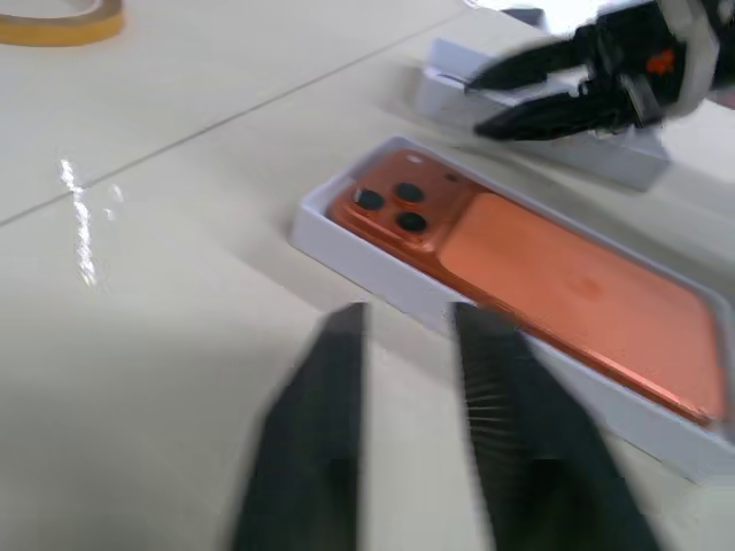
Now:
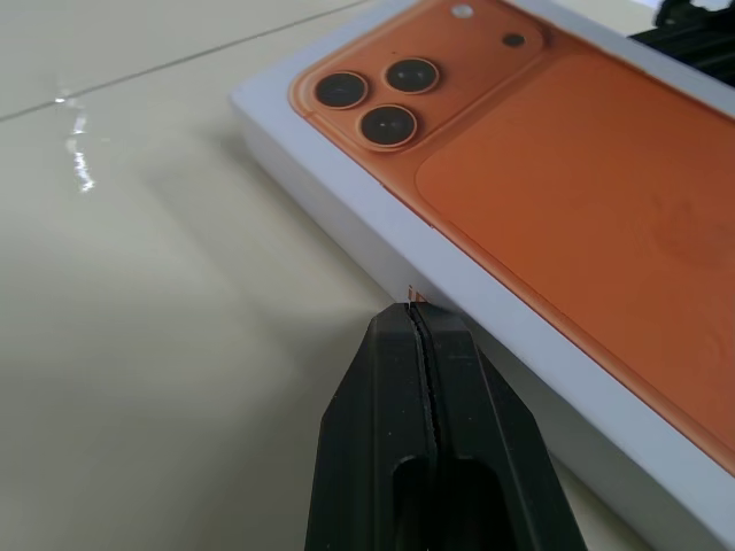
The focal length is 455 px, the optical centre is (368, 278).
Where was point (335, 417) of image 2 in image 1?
on the gripper
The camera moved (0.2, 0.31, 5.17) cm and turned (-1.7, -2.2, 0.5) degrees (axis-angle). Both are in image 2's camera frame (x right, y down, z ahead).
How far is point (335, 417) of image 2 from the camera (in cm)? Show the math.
Same point in image 1: it moves with the camera, so can't triangulate
Depth by eye ~ 6.4 cm
